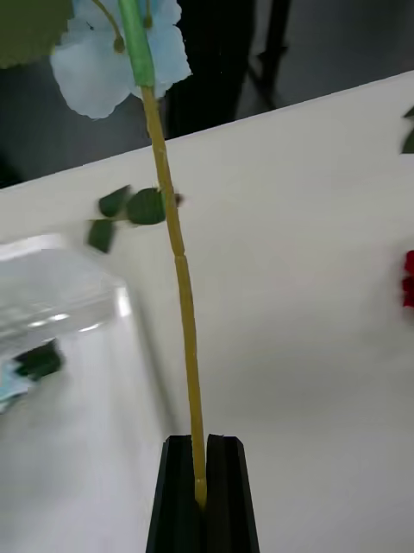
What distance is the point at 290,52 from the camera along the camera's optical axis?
5.292ft

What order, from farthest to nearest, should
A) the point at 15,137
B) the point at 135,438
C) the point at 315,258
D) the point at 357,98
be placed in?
the point at 15,137
the point at 357,98
the point at 315,258
the point at 135,438

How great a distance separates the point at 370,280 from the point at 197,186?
23.6 cm

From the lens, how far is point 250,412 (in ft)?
1.10

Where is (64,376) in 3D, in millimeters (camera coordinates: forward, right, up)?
(341, -143, -101)

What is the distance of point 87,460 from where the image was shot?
1.029ft

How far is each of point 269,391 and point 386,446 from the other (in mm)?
121

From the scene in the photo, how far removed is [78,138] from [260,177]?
1252 mm

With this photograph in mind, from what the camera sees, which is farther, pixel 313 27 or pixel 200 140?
pixel 313 27

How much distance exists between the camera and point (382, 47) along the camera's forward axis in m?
1.62

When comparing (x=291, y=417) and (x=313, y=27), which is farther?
(x=313, y=27)

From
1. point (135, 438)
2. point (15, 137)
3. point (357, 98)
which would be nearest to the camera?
point (135, 438)

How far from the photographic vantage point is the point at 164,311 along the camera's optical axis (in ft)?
1.23

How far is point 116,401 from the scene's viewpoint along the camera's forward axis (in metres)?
0.33

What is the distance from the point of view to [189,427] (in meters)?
0.33

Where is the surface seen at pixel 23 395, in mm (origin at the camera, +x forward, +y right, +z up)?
(335, -181, -119)

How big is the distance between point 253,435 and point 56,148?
4.769ft

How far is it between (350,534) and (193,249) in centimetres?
31.6

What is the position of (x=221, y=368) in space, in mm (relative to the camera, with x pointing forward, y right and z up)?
(351, 17, -95)

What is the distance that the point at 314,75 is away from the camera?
5.118ft

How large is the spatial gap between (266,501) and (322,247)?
270mm

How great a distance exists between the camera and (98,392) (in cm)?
33.5

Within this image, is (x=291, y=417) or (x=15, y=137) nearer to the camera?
(x=291, y=417)
